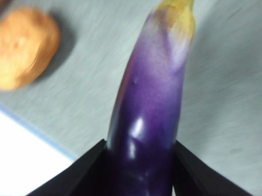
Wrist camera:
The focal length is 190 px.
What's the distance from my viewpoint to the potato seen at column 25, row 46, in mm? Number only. 200
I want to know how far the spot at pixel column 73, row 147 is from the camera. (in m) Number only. 0.252
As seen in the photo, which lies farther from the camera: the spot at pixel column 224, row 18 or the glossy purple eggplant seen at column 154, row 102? spot at pixel column 224, row 18
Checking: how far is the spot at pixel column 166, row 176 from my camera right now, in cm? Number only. 8.2
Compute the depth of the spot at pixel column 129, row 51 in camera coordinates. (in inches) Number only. 9.4
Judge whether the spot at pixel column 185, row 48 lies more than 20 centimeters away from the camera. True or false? False
